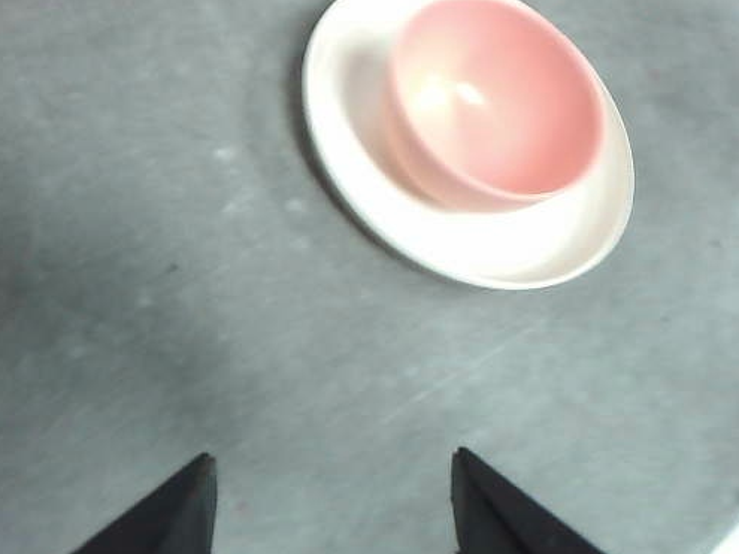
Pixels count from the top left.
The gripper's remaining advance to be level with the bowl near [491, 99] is 32.1 cm.
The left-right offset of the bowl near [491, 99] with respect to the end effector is 9.2 cm to the right.
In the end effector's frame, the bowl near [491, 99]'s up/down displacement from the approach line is 4.6 cm up.
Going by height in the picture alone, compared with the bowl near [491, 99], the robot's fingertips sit lower.
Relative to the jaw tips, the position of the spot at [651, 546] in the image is lower.
